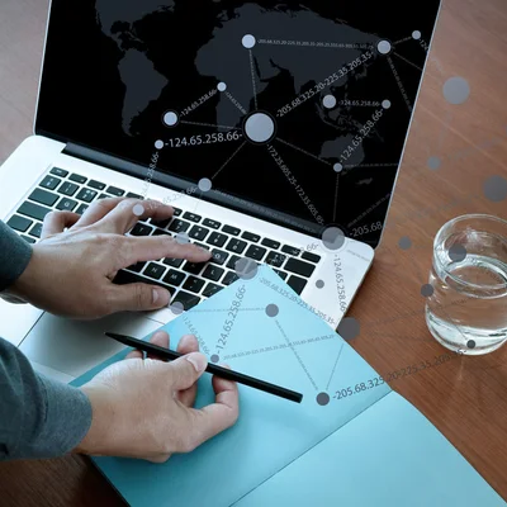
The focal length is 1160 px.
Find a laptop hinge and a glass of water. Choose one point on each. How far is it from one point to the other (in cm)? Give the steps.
Laptop hinge: pixel (190, 189), depth: about 91.3 cm
Glass of water: pixel (477, 283), depth: about 87.1 cm
Gap across the image: about 23.4 cm
Depth gap = 91.3 - 87.1 = 4.2 cm
Straight-line distance = sqrt(gap across the image^2 + depth gap^2) = sqrt(23.4^2 + 4.2^2) = 23.8 cm
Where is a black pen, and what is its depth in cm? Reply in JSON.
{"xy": [209, 368], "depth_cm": 80.2}
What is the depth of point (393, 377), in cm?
83.2
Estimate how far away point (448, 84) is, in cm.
101.7
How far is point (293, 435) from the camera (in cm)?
78.5
